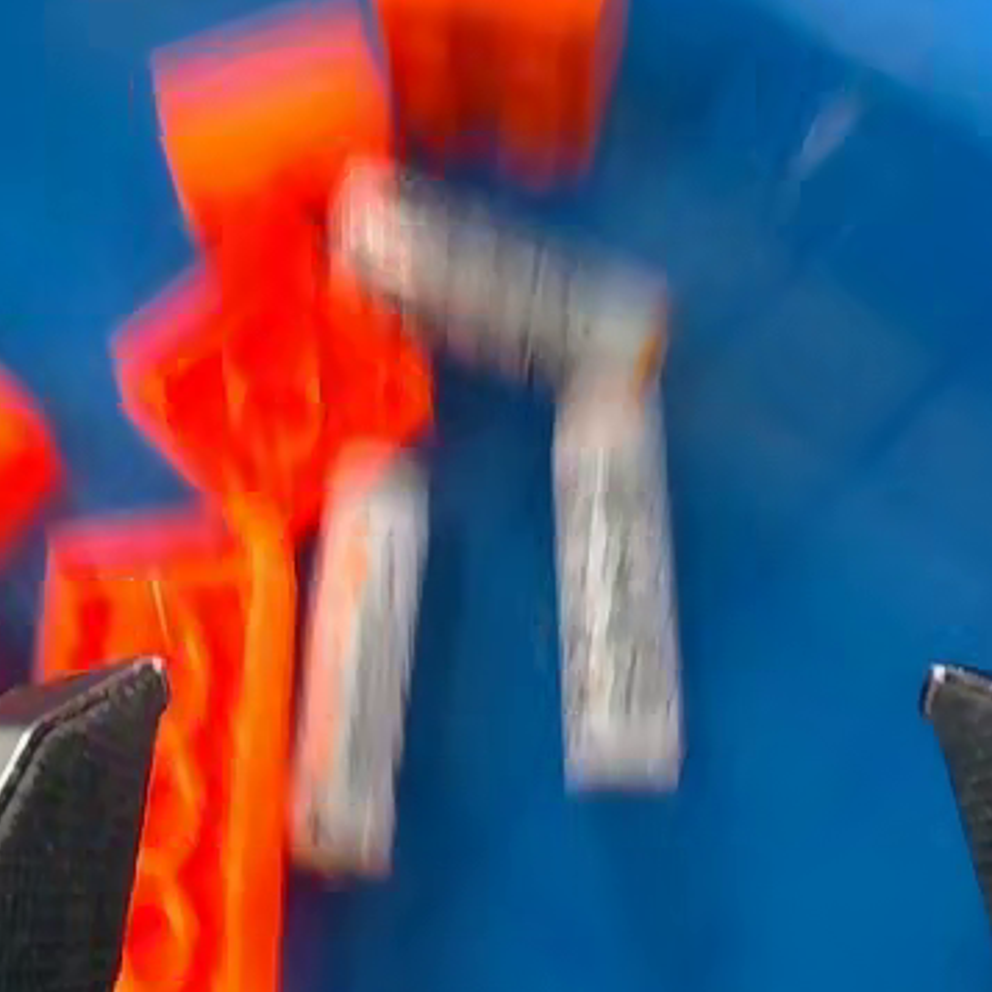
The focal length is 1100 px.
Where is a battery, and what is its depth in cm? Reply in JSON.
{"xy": [373, 529], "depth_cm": 14.7}
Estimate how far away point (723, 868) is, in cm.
13.9
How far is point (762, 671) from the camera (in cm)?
14.6
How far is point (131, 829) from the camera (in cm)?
9.3
